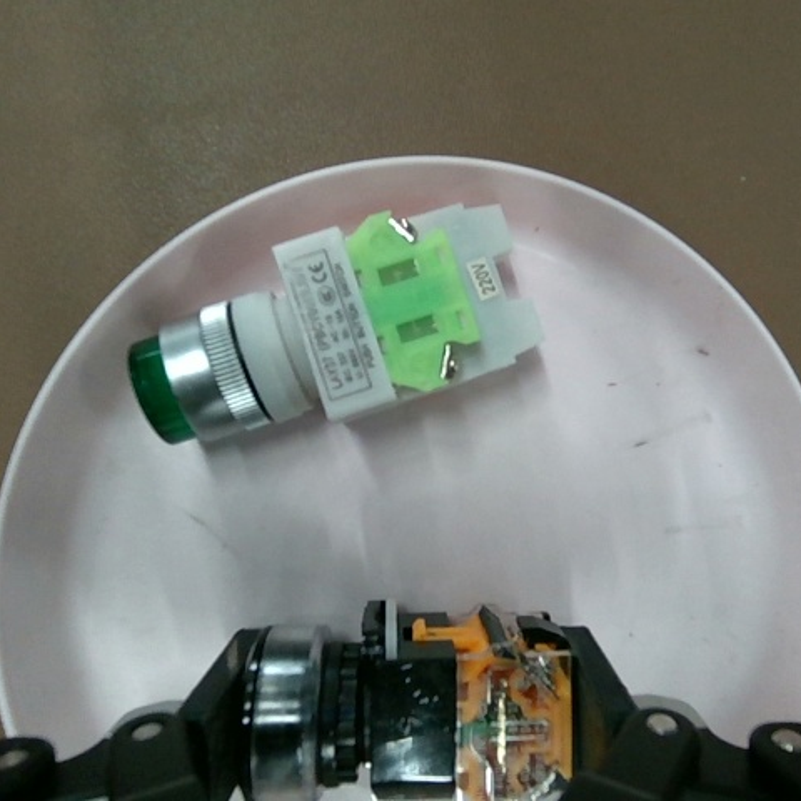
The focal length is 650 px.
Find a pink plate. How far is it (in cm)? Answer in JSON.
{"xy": [701, 501], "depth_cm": 16.2}
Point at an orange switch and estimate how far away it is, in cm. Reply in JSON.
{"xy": [494, 710], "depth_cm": 12.3}
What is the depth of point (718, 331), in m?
0.154
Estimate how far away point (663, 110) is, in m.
0.166
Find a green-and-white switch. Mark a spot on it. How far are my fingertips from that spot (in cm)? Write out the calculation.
Where the fingertips would meet: at (416, 652), depth ≈ 16.4 cm
Green-and-white switch: at (337, 326), depth ≈ 12.8 cm
Ahead = object depth - fingertip depth = 12.8 - 16.4 = -3.6 cm
Right of the fingertips ≈ -1.3 cm
Down from the fingertips ≈ -7.8 cm
Total distance = √(ahead² + right² + down²) = √((-3.6)² + (-1.3)² + (-7.8)²) = 8.7 cm
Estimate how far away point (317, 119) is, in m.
0.157
